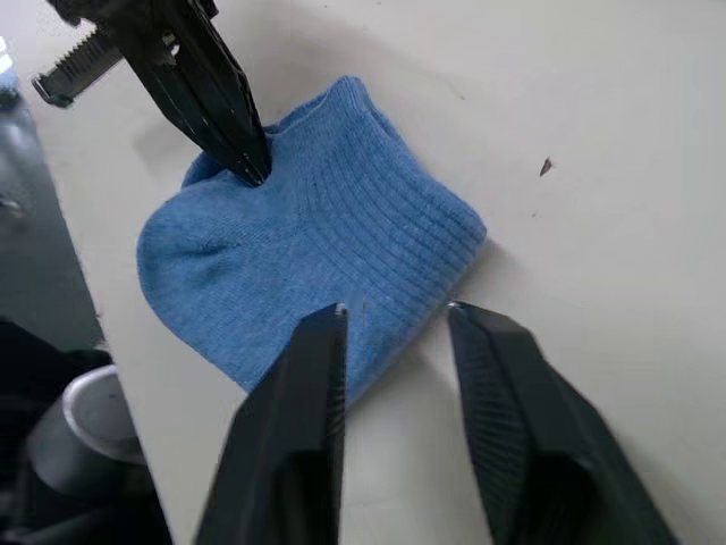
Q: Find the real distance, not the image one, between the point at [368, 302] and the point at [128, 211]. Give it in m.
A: I'd say 0.136 m.
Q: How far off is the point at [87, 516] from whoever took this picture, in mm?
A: Around 279 mm.
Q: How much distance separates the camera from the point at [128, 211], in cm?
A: I'd say 20.0 cm.
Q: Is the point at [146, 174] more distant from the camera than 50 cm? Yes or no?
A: no
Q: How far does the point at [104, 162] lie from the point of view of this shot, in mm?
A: The point at [104, 162] sits about 223 mm away.
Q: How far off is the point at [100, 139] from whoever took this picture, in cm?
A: Depth: 23.4 cm.
